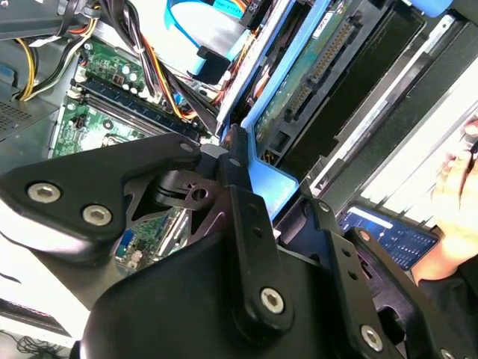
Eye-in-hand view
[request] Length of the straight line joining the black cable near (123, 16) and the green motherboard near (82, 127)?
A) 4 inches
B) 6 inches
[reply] B)
